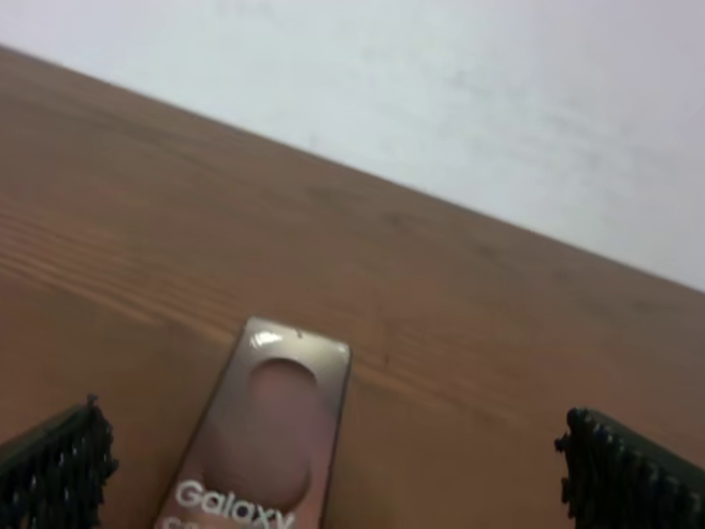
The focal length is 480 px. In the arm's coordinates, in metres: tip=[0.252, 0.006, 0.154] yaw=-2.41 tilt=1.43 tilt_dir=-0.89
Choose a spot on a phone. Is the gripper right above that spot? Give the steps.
Phone: pixel (268, 440)
Where the gripper would land: below the picture
Offset right in the picture ≈ 0.004 m
Offset up in the picture ≈ 0.101 m
Picture right, in the arm's axes = (cos(yaw), sin(yaw)) = (cos(-2.41), sin(-2.41)) = (-0.744, -0.668)
Picture up, in the arm's axes = (-sin(yaw), cos(yaw)) = (0.668, -0.744)
Move = offset right × picture right + offset up × picture up = 0.004 × (-0.744, -0.668) + 0.101 × (0.668, -0.744) = (0.064, -0.078) m
Goal = tip + move = (0.252, 0.006) + (0.064, -0.078) = (0.316, -0.072) m
Distance to move = √(0.064² + (-0.078)²) = 0.101 m
Lined up (within 0.02 m)? 0.101 ≥ 0.02, so no
